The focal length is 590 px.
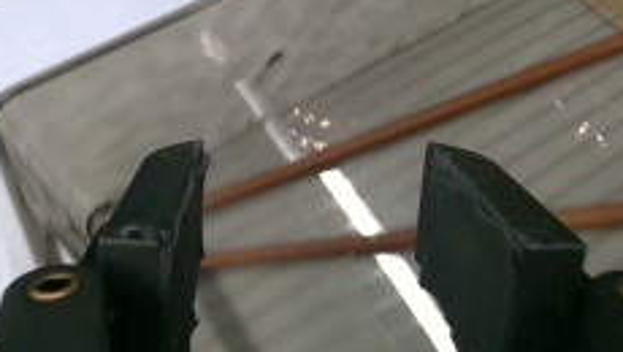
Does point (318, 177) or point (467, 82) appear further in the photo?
point (467, 82)

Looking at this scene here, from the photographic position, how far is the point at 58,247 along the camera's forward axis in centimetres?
15.5

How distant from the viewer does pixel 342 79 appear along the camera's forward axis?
257mm

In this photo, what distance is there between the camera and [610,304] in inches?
2.71

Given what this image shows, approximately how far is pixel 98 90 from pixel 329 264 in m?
0.100

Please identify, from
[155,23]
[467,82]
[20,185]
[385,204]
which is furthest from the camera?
[467,82]

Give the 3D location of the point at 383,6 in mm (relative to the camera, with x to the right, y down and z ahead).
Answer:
(28, -67, 234)

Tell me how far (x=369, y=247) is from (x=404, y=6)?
0.100m

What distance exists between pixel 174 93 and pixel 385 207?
0.292 feet

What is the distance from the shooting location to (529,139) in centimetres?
23.9

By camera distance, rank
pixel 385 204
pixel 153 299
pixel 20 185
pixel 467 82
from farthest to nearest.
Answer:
pixel 467 82 > pixel 385 204 > pixel 20 185 > pixel 153 299

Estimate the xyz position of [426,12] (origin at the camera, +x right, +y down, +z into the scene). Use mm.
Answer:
(49, -70, 255)

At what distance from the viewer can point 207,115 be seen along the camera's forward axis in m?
0.226

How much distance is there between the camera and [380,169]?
23.4 cm

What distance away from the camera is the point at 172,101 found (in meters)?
0.209

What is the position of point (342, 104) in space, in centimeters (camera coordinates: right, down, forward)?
(1.3, -3.0, 25.0)

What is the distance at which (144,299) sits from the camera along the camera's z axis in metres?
0.071

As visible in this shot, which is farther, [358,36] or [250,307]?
[358,36]

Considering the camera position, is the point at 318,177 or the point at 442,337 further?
the point at 318,177

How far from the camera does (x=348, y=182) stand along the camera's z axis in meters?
0.231

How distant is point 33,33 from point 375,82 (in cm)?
17.1

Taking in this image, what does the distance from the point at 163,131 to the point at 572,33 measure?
18.2 centimetres

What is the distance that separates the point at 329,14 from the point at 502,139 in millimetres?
84
